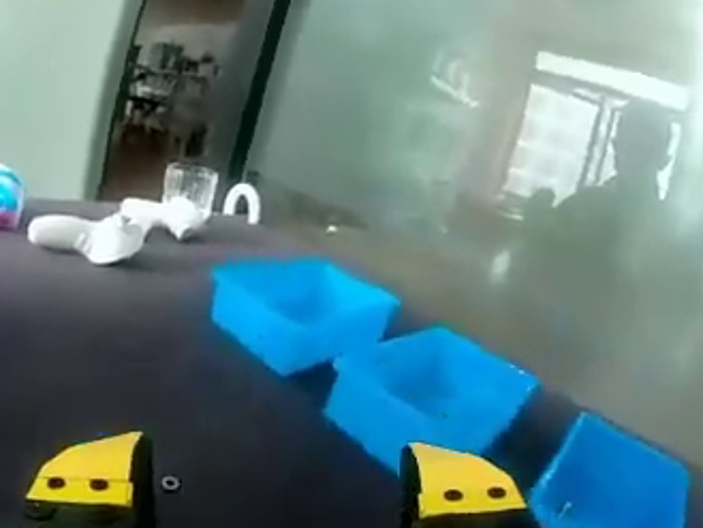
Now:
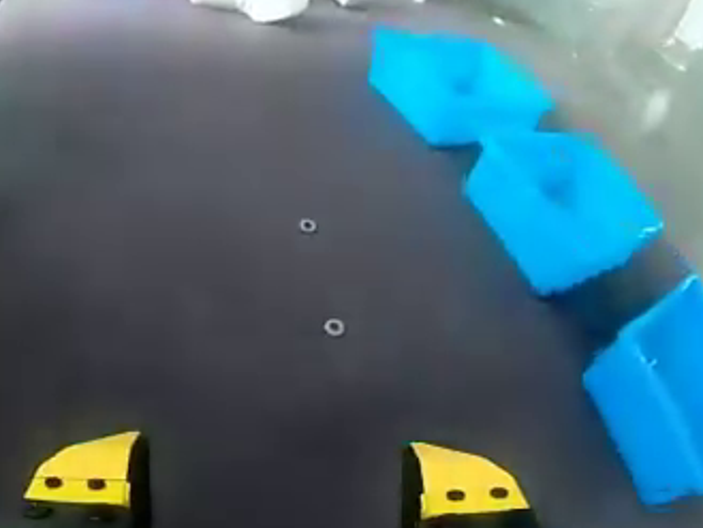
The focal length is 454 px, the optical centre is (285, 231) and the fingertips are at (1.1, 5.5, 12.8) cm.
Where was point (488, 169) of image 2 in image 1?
[346, 391]
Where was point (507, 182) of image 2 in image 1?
[367, 398]
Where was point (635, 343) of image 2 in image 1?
[545, 501]
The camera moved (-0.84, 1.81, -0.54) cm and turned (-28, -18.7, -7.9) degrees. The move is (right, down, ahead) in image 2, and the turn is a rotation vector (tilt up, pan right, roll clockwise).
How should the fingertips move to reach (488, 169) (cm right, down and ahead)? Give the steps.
Match in image 1: (346, 391)
Lens distortion: too large to triangulate
Depth by eye: about 30.8 cm
Right of the camera: about 14.9 cm
Down from the camera: about -4.6 cm
Offset = (right, down, depth) - fingertips = (14.9, -4.6, 30.8) - (1.1, 5.5, 12.8) = (13.8, -10.1, 18.0) cm
Is that point where the fingertips would close? no
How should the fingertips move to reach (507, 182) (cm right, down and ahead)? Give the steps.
Match in image 1: (367, 398)
Lens distortion: too large to triangulate
Depth by eye: about 29.2 cm
Right of the camera: about 15.7 cm
Down from the camera: about -3.5 cm
Offset = (right, down, depth) - fingertips = (15.7, -3.5, 29.2) - (1.1, 5.5, 12.8) = (14.6, -9.0, 16.4) cm
Is that point where the fingertips would close? no
